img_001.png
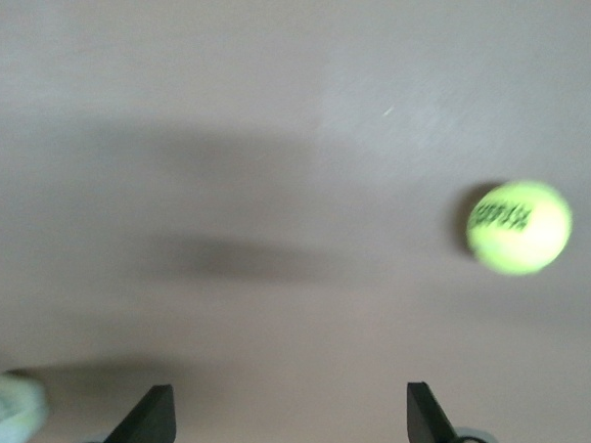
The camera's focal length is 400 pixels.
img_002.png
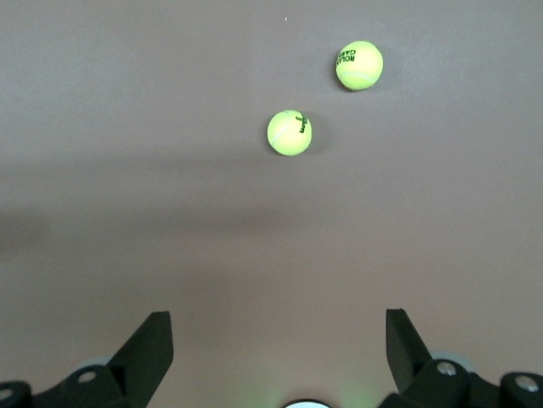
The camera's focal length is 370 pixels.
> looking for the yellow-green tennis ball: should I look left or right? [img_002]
right
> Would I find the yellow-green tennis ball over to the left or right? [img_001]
right
